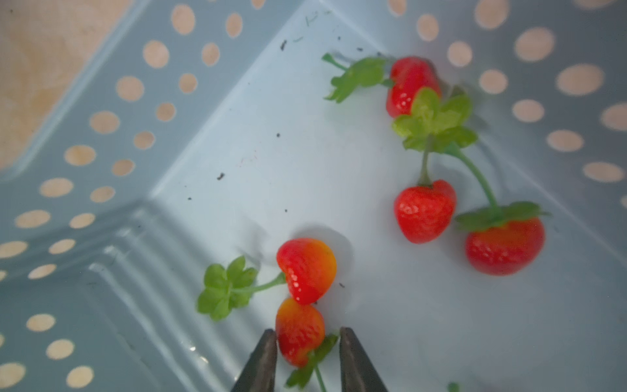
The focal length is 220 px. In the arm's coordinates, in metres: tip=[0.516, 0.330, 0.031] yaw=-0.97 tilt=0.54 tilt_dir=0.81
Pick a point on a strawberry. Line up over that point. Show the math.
Strawberry: at (305, 259)
Where the gripper would land: (311, 328)
Error right in the picture ~ -0.001 m
Error up in the picture ~ 0.029 m
Picture right, in the arm's axes = (cos(yaw), sin(yaw)) = (cos(-0.97), sin(-0.97)) = (0.565, -0.825)
Picture up, in the arm's axes = (-sin(yaw), cos(yaw)) = (0.825, 0.565)
Move = error right * picture right + error up * picture up = -0.001 * (0.565, -0.825) + 0.029 * (0.825, 0.565) = (0.023, 0.017) m
Goal = tip + move = (0.516, 0.330) + (0.023, 0.017) = (0.539, 0.347) m
Length of the move = sqrt(0.023**2 + 0.017**2) = 0.029 m
Lined up before moving (within 0.02 m)? 0.029 >= 0.02, so no
